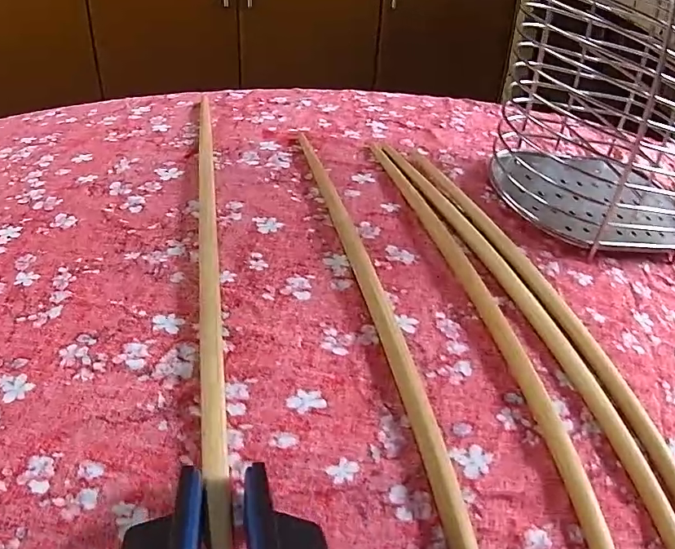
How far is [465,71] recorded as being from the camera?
4.624 ft

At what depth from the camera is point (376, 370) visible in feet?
0.515

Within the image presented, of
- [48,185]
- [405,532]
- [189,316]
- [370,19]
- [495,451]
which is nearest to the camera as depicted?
[405,532]

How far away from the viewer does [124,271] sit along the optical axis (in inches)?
6.94

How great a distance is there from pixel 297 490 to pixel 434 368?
6.3 centimetres

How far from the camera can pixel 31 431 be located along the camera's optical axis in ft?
0.398

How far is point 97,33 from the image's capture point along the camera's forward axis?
3.565ft

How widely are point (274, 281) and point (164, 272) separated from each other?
0.041 m

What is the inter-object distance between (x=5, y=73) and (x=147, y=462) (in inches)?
54.54

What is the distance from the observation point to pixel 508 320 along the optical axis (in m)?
0.184

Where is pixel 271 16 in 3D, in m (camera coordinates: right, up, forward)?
(-0.134, 0.677, 1.190)

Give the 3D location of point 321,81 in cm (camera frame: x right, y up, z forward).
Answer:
(-2.3, 54.4, 135.1)

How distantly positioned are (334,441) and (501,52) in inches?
60.21

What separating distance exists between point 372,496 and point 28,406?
4.15 inches

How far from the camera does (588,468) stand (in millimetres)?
141

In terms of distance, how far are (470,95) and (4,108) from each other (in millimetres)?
1357

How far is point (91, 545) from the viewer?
0.101m

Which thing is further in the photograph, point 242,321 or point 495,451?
point 242,321

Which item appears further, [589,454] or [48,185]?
[48,185]

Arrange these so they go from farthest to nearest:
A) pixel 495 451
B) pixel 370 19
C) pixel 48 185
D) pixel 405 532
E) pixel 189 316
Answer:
pixel 370 19, pixel 48 185, pixel 189 316, pixel 495 451, pixel 405 532

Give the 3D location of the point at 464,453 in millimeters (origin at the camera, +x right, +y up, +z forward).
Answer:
(39, -50, 139)

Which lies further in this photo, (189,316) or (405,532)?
(189,316)

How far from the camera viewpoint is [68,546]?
0.099m
